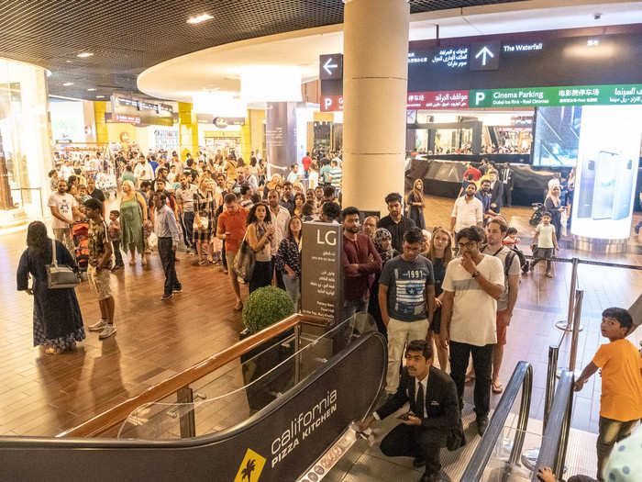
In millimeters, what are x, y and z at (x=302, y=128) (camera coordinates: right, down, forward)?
(-666, -3998, 17781)

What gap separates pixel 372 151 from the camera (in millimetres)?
7168

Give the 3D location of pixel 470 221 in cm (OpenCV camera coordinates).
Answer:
(251, -32, 845)

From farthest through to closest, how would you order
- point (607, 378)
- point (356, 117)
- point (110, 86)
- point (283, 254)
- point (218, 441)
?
1. point (110, 86)
2. point (356, 117)
3. point (283, 254)
4. point (607, 378)
5. point (218, 441)

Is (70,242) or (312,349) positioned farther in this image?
(70,242)

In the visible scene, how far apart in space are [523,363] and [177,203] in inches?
332

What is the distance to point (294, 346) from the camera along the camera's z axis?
439 cm

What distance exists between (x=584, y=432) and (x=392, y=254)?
95.9 inches

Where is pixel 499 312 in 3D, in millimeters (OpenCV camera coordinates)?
(1647, 661, 4633)

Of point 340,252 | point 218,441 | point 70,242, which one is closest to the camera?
point 218,441

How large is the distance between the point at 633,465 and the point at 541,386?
3861 mm

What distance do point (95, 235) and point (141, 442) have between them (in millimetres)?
4526

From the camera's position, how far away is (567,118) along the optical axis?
18625mm

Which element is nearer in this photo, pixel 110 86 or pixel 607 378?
pixel 607 378

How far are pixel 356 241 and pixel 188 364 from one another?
2370 mm

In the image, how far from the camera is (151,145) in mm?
36594

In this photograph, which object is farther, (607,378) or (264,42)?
(264,42)

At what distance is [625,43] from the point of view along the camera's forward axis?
6914 millimetres

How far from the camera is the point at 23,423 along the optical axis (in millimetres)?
4461

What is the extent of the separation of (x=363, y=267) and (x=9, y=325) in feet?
17.0

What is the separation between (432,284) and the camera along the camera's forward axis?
4359mm

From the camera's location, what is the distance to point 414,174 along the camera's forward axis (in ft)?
74.0

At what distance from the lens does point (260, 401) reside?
315 cm
